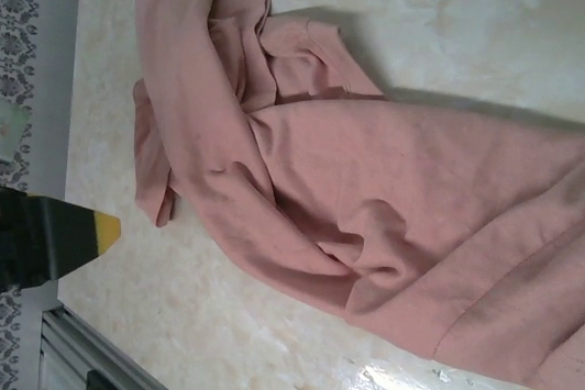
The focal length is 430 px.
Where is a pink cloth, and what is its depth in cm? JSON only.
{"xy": [473, 238], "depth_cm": 21.6}
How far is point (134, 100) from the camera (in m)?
0.47
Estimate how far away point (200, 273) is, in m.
0.43
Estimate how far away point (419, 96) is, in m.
0.27
